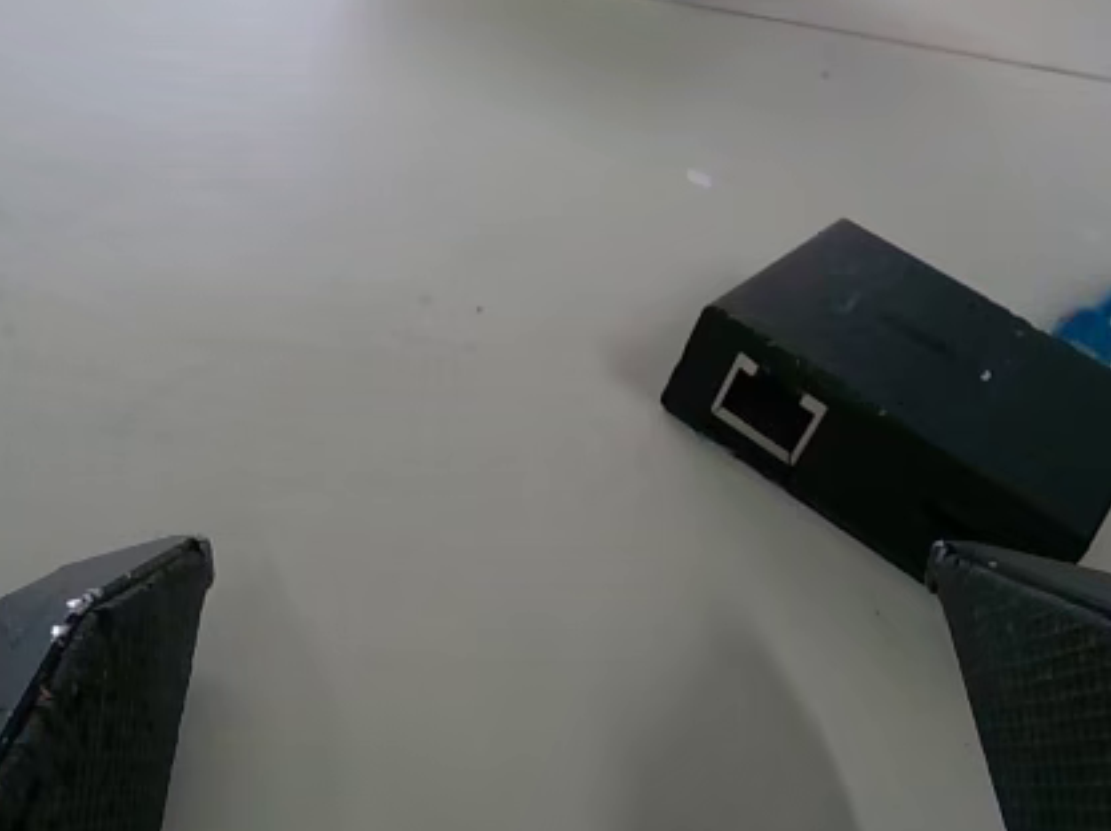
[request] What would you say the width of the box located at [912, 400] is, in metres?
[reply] About 0.056 metres across.
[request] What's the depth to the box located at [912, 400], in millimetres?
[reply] Its depth is about 136 millimetres.
